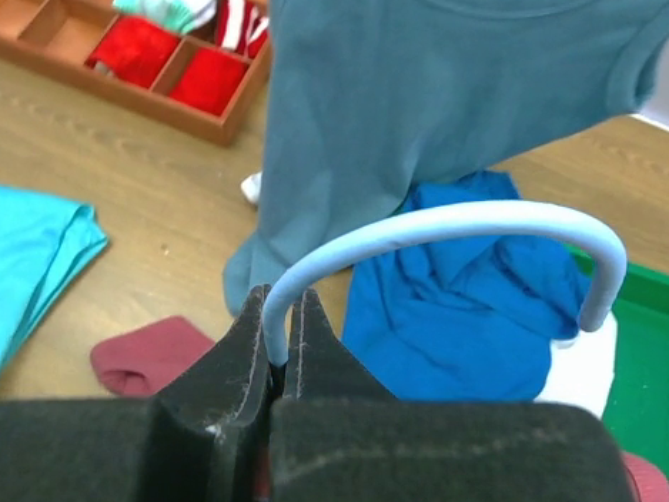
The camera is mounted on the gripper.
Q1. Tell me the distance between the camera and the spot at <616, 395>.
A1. 0.571 meters

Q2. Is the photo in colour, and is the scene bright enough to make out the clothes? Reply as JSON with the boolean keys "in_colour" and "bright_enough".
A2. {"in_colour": true, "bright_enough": true}

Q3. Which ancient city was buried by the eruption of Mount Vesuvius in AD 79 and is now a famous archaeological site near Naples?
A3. The city was Pompeii.

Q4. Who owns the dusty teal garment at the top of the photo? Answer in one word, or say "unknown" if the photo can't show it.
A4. Unknown

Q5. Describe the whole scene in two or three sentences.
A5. Several pieces of clothing and folded cloth lie on or hang over a wood-grain surface, in shades of blue, teal and dark red. A divided wooden tray at the top left holds red and striped fabric items, and part of something green shows at the right. A dark gripper and a curved pale blue bar are in the foreground.

